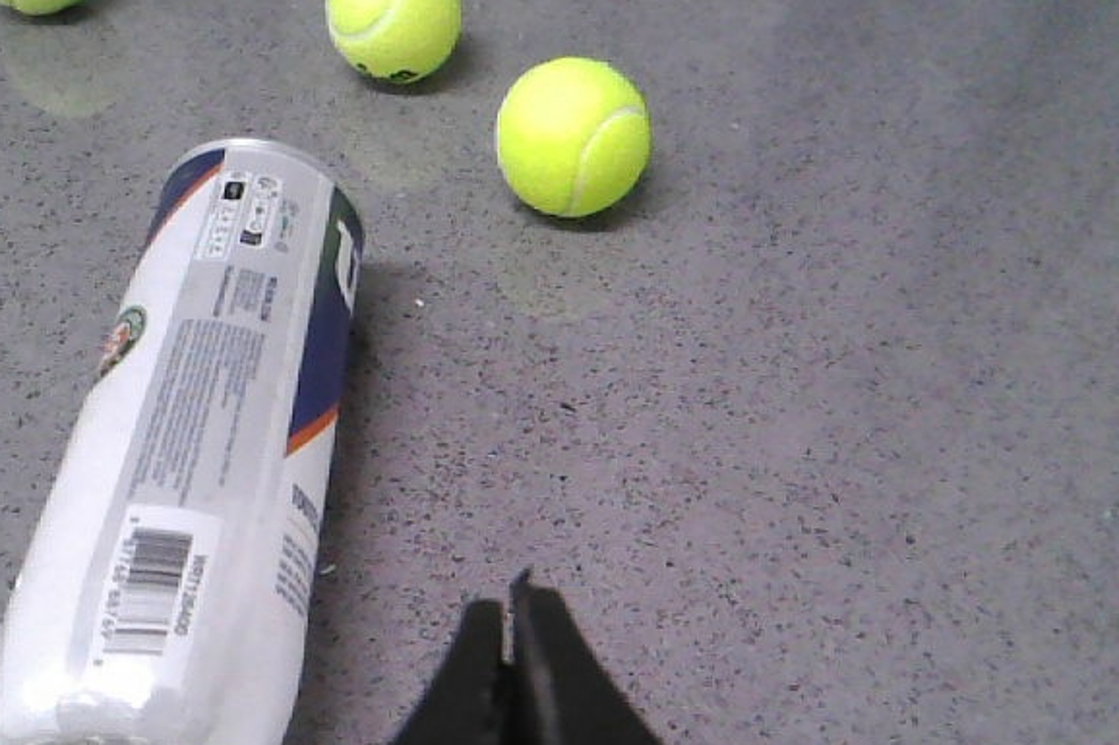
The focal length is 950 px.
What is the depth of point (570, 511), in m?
0.325
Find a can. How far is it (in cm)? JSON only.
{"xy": [144, 680], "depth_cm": 21.5}
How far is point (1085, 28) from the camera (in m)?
0.574
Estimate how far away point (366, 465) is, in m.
0.335
